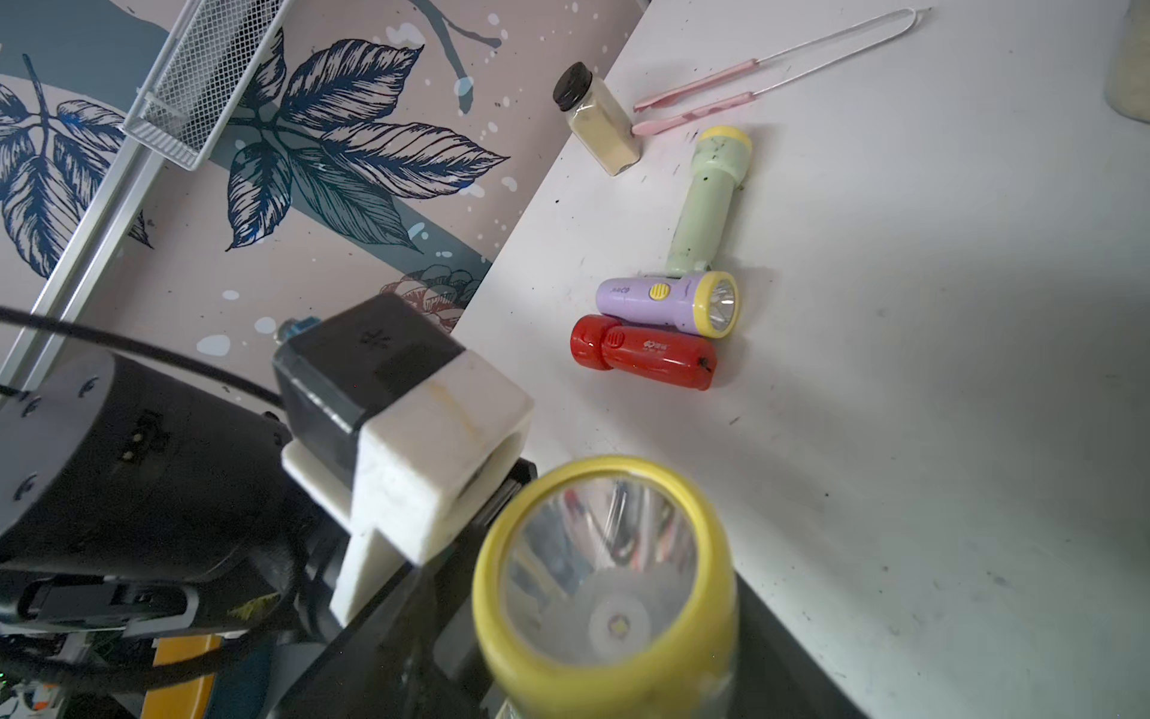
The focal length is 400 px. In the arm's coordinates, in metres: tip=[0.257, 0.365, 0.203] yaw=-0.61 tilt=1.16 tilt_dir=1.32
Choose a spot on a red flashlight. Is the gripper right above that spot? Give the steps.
Red flashlight: pixel (672, 358)
Where the gripper would land: (574, 585)
Offset right in the image ≈ -0.032 m, after correcting for the viewing angle (in raw pixels, the point is right of the landing spot)
Offset up in the image ≈ 0.146 m
Image right, in the arm's axes = (cos(yaw), sin(yaw)) = (cos(-0.61), sin(-0.61)) = (0.820, -0.573)
Image up, in the arm's axes = (-sin(yaw), cos(yaw)) = (0.573, 0.820)
Move = offset right · image right + offset up · image up = -0.032 · (0.820, -0.573) + 0.146 · (0.573, 0.820) = (0.057, 0.138) m
Goal = tip + move = (0.257, 0.365) + (0.057, 0.138) = (0.314, 0.503) m
Distance to move = √(0.057² + 0.138²) = 0.149 m
Lined up (within 0.02 m)? 0.149 ≥ 0.02, so no
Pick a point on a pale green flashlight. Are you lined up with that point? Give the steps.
Pale green flashlight: pixel (720, 160)
Where the gripper would land: (574, 585)
Offset right in the image ≈ 0.036 m
Offset up in the image ≈ 0.287 m
Image right, in the arm's axes = (cos(yaw), sin(yaw)) = (cos(-0.61), sin(-0.61)) = (0.820, -0.573)
Image up, in the arm's axes = (-sin(yaw), cos(yaw)) = (0.573, 0.820)
Move = offset right · image right + offset up · image up = 0.036 · (0.820, -0.573) + 0.287 · (0.573, 0.820) = (0.194, 0.215) m
Goal = tip + move = (0.257, 0.365) + (0.194, 0.215) = (0.451, 0.580) m
Distance to move = √(0.194² + 0.215²) = 0.290 m
Lined up (within 0.02 m)? 0.290 ≥ 0.02, so no
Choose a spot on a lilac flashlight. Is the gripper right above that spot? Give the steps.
Lilac flashlight: pixel (692, 303)
Where the gripper would land: (574, 585)
Offset right in the image ≈ -0.007 m, after correcting for the viewing angle (in raw pixels, the point is right of the landing spot)
Offset up in the image ≈ 0.174 m
Image right, in the arm's axes = (cos(yaw), sin(yaw)) = (cos(-0.61), sin(-0.61)) = (0.820, -0.573)
Image up, in the arm's axes = (-sin(yaw), cos(yaw)) = (0.573, 0.820)
Move = offset right · image right + offset up · image up = -0.007 · (0.820, -0.573) + 0.174 · (0.573, 0.820) = (0.094, 0.147) m
Goal = tip + move = (0.257, 0.365) + (0.094, 0.147) = (0.351, 0.512) m
Distance to move = √(0.094² + 0.147²) = 0.174 m
Lined up (within 0.02 m)? 0.174 ≥ 0.02, so no
